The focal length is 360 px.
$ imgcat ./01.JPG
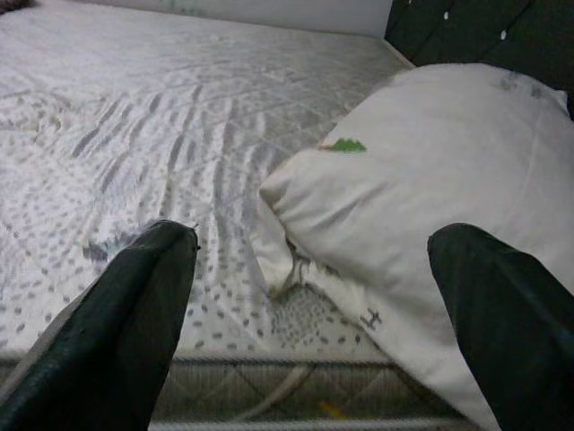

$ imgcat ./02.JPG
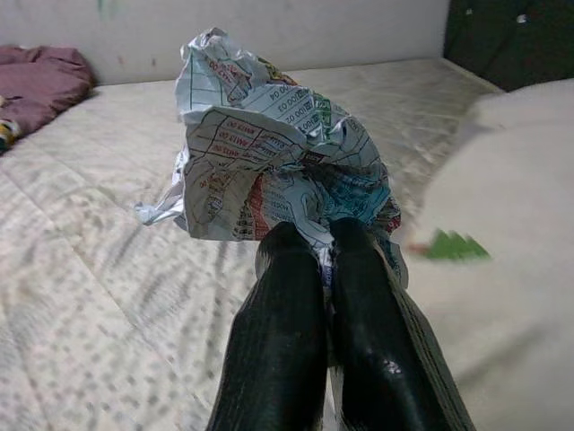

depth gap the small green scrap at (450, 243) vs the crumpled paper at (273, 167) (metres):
0.160
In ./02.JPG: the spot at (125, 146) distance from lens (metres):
0.805
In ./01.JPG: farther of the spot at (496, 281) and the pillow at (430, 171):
pillow at (430, 171)
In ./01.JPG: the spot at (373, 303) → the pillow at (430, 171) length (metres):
0.134
